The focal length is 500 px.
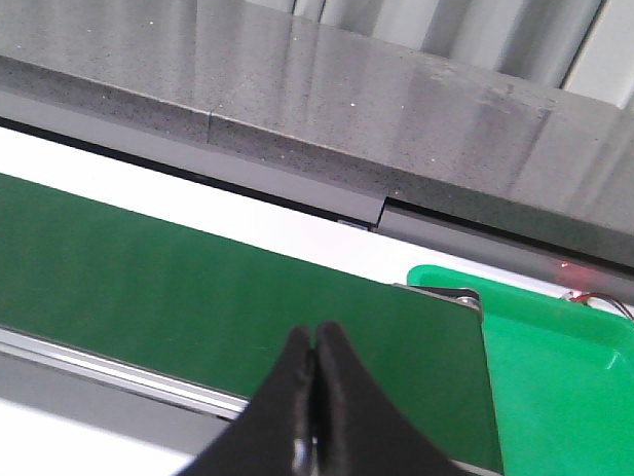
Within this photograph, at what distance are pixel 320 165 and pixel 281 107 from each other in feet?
0.35

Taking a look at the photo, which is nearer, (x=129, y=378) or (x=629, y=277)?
(x=129, y=378)

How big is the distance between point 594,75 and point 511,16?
0.712 ft

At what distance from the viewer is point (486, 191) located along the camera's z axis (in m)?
0.57

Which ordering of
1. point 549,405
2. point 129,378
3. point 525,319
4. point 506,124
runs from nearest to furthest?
point 129,378
point 549,405
point 525,319
point 506,124

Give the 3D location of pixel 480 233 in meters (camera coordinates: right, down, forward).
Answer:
(0.195, -0.005, 0.606)

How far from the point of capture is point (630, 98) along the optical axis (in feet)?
3.45

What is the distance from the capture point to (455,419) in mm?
330

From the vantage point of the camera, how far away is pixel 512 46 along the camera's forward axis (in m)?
1.06

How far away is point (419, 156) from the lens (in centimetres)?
60.5

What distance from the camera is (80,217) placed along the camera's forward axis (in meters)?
0.41

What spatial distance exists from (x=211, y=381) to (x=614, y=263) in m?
0.51

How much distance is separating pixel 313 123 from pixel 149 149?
0.662 ft

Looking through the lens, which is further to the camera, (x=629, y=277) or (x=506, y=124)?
(x=506, y=124)

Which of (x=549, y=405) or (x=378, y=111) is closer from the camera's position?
(x=549, y=405)

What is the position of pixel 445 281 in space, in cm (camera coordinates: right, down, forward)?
(13.3, 4.5, 52.7)

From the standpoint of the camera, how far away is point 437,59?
1036 mm

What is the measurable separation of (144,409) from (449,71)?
85.7cm

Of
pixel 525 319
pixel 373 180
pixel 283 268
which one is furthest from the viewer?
pixel 373 180

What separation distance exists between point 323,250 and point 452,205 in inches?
6.19

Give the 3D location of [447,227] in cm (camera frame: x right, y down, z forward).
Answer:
(15.6, -1.2, 60.6)

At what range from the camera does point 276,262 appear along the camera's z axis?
1.377 ft

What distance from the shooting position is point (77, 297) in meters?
0.34
